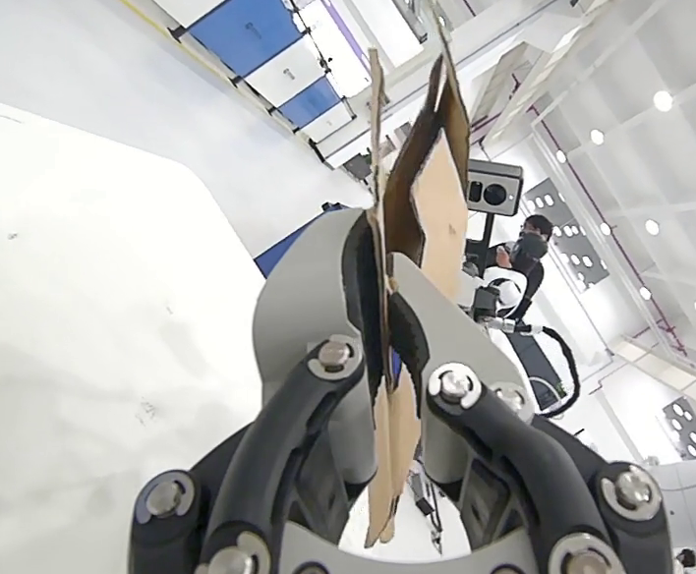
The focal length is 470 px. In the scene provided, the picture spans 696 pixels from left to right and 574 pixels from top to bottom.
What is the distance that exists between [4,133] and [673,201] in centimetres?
666.0

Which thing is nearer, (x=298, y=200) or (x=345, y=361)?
(x=345, y=361)

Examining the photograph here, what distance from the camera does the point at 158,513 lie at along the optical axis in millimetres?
79

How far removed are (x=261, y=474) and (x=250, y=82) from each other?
240.58 inches

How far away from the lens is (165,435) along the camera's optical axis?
401 mm

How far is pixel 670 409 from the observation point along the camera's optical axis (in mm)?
6810

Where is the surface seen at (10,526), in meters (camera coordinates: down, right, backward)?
(0.123, -0.173, -0.258)

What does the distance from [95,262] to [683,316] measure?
840.1 cm

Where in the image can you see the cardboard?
(426,192)

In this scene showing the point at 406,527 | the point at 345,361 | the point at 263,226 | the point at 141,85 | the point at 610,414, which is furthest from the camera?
the point at 610,414

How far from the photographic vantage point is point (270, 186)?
430.4 cm

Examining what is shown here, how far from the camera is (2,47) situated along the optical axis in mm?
1833

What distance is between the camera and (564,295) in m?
7.54

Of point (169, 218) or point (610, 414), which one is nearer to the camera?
point (169, 218)

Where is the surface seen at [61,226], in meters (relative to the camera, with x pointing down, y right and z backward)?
(-0.053, -0.250, -0.433)

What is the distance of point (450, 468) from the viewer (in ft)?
0.29

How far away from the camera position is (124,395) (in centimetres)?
38.5

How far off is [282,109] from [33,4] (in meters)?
4.43
